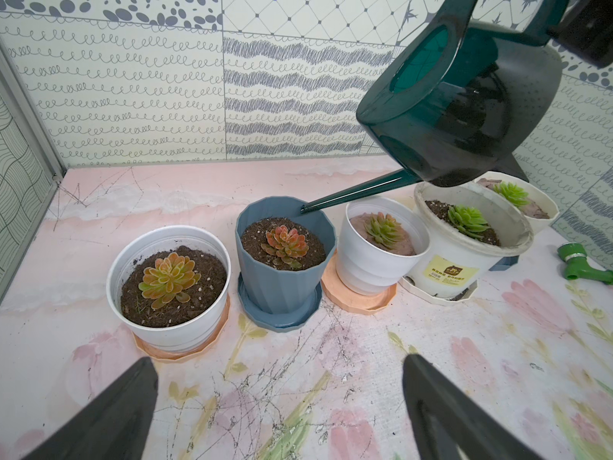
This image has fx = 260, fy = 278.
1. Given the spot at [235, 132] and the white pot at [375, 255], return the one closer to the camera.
the white pot at [375, 255]
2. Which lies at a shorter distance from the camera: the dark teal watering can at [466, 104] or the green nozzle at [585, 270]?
the dark teal watering can
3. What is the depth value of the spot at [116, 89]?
roughly 493 mm
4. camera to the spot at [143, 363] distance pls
roughly 84 mm
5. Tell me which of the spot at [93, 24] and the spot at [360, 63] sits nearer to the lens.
the spot at [93, 24]
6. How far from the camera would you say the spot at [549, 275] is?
roughly 581 mm
